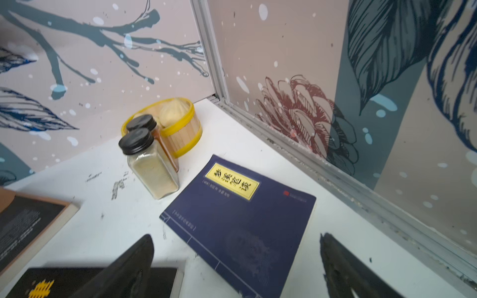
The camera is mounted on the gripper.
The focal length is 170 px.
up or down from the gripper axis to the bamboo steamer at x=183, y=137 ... down
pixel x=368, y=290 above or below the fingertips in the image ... below
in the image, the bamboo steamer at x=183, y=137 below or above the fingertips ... above
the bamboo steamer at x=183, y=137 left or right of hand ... left
